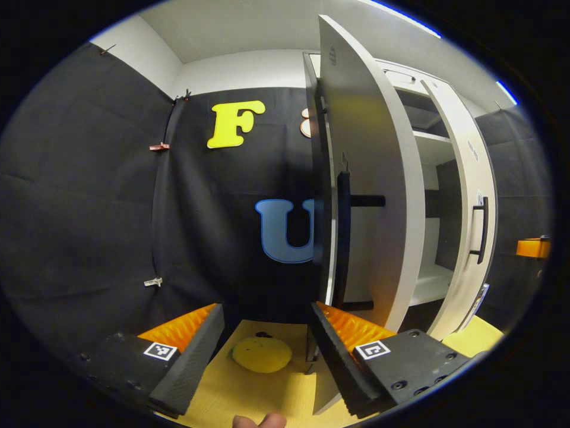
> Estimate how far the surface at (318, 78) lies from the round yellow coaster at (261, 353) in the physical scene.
around 933 mm
